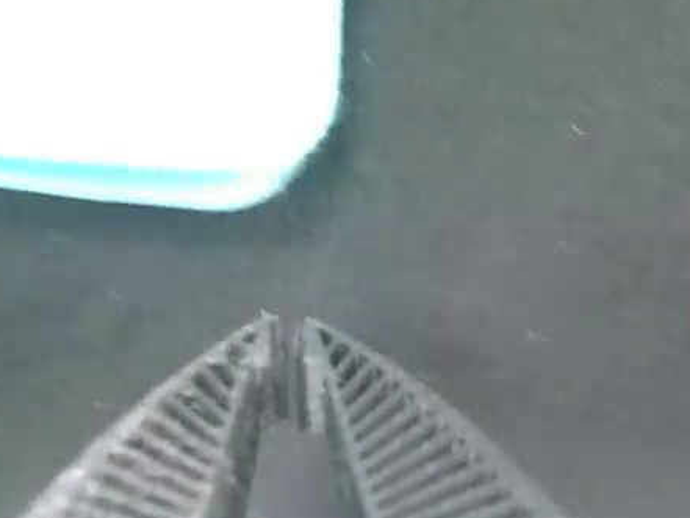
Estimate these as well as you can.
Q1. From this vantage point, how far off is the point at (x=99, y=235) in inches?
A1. 6.4 inches

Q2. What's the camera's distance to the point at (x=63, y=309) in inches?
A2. 6.2 inches

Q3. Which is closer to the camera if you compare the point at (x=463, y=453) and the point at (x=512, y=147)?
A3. The point at (x=463, y=453)

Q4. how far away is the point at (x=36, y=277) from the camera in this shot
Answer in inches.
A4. 6.2 inches

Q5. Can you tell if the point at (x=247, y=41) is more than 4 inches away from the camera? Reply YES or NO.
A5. YES

